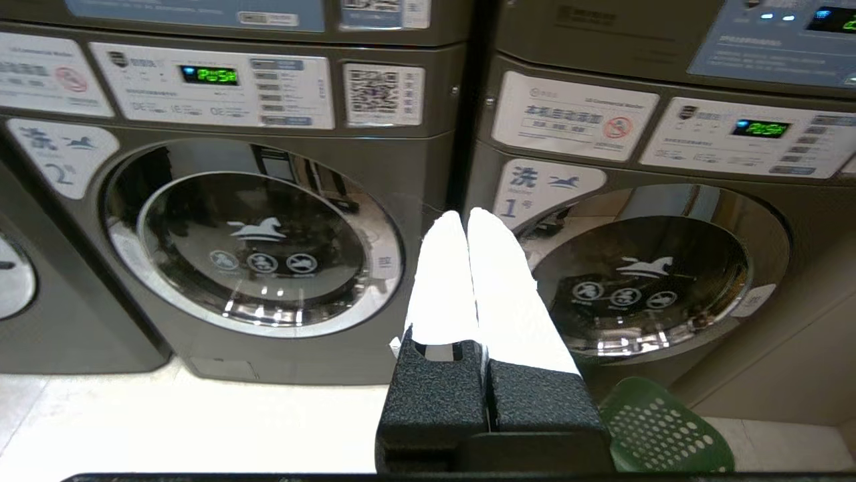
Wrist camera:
From where the picture was taken, the green laundry basket is about 1029 millimetres away.
The longest measurement of the white tag at x=578, y=119 is around 193 millimetres.
To grasp the white tag at x=578, y=119, the gripper must open about 98 millimetres.
The distance from the white tag at x=578, y=119 to the washer at x=245, y=183 is 510 millimetres.
Looking at the washer at x=245, y=183 and the white tag at x=578, y=119, the camera sits closer to the white tag.
